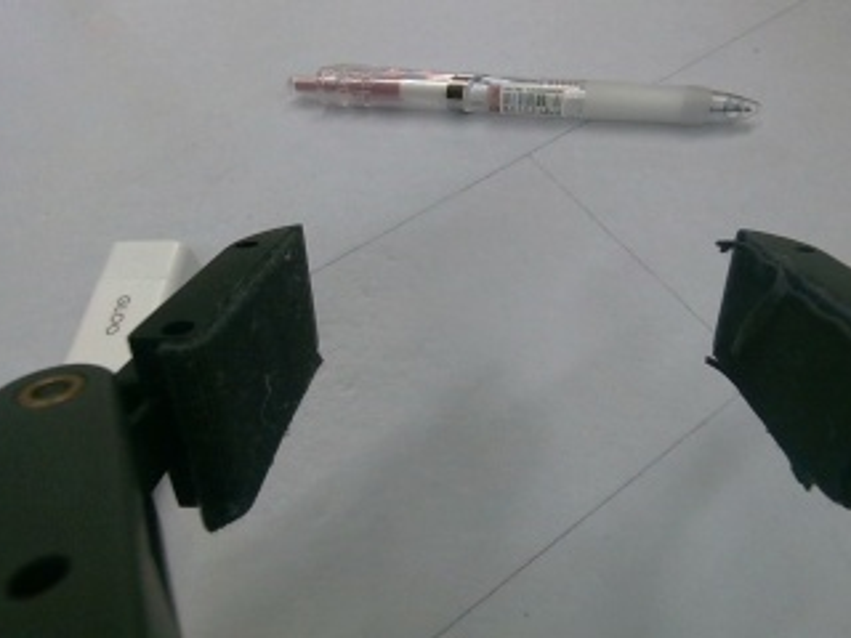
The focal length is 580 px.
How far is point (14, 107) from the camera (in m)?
0.197
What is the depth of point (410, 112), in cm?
19.0
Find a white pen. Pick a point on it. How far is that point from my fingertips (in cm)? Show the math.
Where the fingertips would meet: at (504, 294), depth ~ 10.8 cm
White pen: at (347, 86), depth ~ 18.8 cm
Forward = object depth - fingertip depth = 18.8 - 10.8 = 8.0 cm
Right of the fingertips ~ -4.8 cm
Down from the fingertips ~ -7.2 cm
Total distance = sqrt(forward**2 + right**2 + down**2) = sqrt(8.0**2 + (-4.8)**2 + (-7.2)**2) = 11.8 cm
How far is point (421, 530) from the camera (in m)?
0.125
